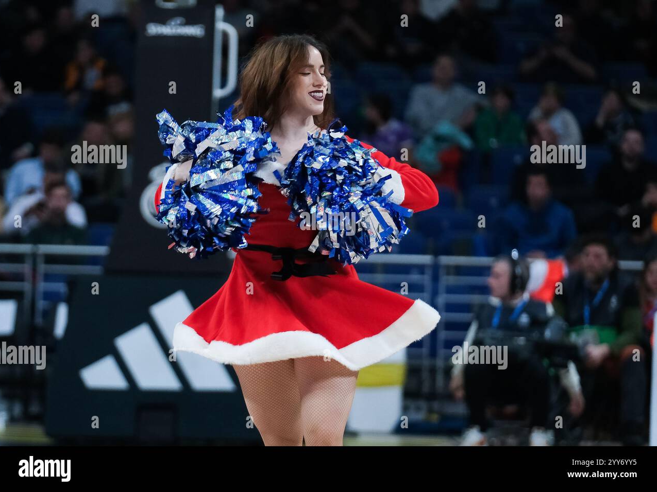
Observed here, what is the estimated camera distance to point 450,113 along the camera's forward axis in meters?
8.45

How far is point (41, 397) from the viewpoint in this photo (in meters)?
6.59

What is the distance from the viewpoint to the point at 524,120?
8524 millimetres

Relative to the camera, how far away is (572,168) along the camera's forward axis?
761cm

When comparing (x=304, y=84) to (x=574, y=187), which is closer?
(x=304, y=84)

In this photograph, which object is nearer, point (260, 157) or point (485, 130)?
point (260, 157)

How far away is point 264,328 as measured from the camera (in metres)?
2.96

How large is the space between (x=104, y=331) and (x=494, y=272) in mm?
2007

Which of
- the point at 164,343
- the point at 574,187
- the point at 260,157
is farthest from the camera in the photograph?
the point at 574,187

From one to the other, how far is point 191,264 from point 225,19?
14.8 feet

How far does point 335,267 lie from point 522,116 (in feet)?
19.0

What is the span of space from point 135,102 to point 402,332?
9.01ft

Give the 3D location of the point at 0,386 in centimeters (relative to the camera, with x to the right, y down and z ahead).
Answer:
(-201, 86, 681)

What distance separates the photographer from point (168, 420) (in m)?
5.37

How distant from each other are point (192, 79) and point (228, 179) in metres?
2.48

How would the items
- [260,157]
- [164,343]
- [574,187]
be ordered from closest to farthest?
[260,157]
[164,343]
[574,187]

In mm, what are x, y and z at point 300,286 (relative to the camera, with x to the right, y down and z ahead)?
(-76, 112, 3041)

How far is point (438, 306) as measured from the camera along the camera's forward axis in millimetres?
6528

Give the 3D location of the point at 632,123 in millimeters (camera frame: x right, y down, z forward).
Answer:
(2210, -891, 8119)

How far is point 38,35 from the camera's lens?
9.68 meters

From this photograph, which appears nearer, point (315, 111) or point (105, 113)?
point (315, 111)

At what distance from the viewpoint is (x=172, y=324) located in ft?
17.4

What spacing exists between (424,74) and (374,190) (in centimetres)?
642
